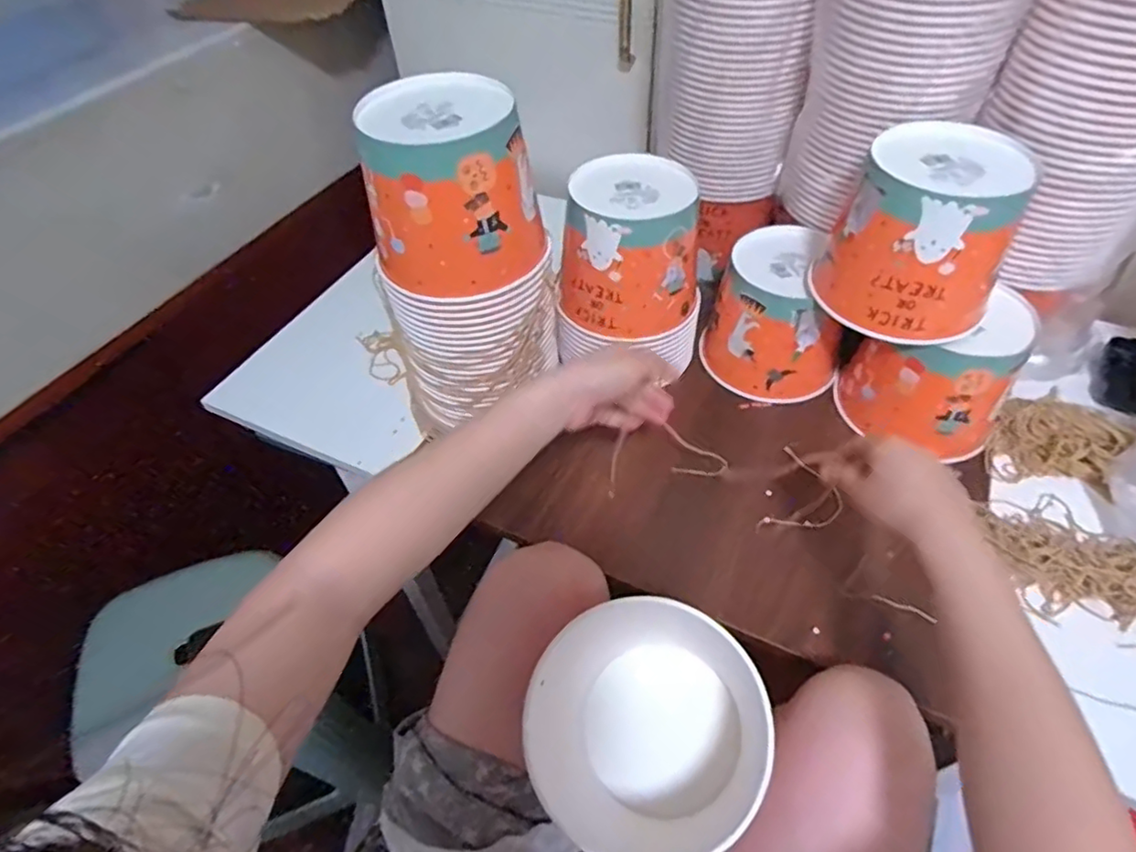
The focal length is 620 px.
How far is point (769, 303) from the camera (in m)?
0.63
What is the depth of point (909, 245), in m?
0.49
